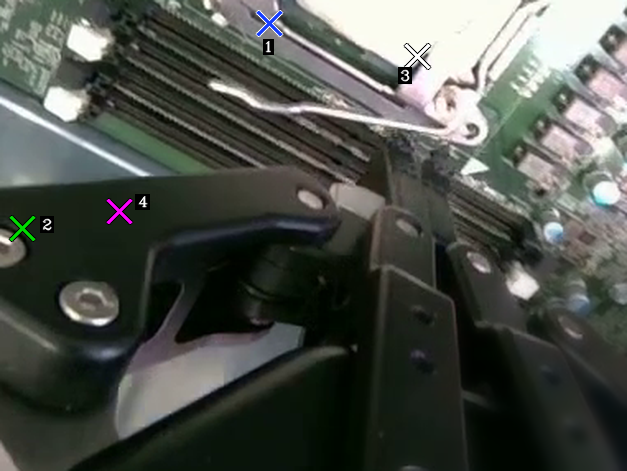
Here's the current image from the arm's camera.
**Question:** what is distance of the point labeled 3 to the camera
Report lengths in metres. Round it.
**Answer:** 0.18 m

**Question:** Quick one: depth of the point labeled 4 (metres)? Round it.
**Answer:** 0.09 m

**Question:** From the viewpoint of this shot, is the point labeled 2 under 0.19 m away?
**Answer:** Yes

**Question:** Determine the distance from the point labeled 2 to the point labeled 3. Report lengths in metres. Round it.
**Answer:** 0.13 m

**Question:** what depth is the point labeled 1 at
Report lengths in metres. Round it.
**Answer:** 0.18 m

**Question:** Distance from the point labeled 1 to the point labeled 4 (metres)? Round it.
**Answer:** 0.11 m

